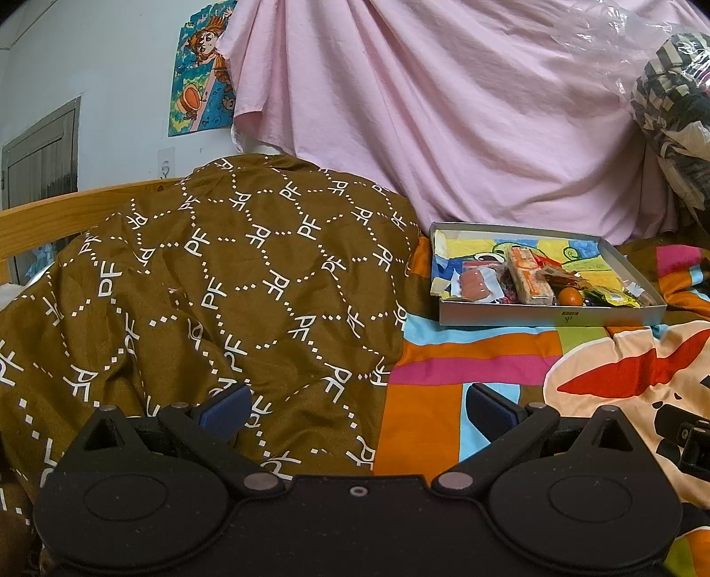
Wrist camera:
- The spot at (443, 283) further away than the spot at (546, 252)? (yes/no)
- No
- depth from camera for the spot at (471, 347)
- 14.6 inches
- What's the 3D distance the spot at (634, 371) to the spot at (471, 347)?
- 8.8 inches
